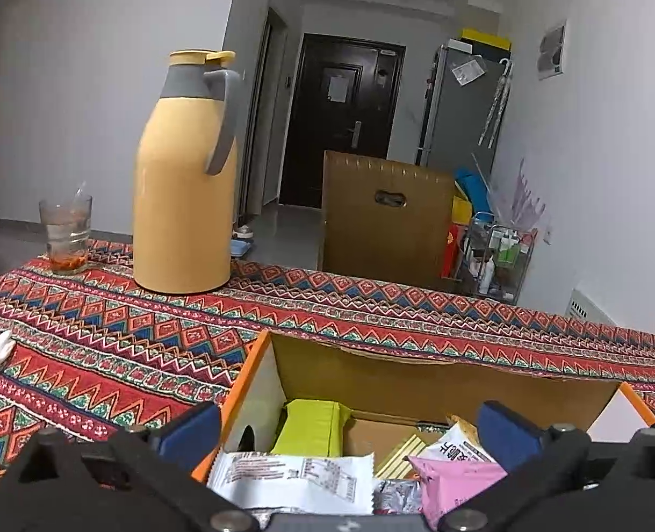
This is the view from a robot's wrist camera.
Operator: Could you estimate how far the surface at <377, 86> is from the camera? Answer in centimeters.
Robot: 433.1 centimeters
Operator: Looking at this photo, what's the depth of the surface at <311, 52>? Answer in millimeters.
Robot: 4265 millimeters
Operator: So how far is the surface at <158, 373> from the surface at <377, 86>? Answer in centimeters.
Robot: 461.7 centimeters
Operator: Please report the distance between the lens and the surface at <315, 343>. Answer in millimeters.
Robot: 298 millimeters
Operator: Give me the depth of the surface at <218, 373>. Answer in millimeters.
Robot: 350 millimeters
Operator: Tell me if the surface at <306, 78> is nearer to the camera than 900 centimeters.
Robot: Yes
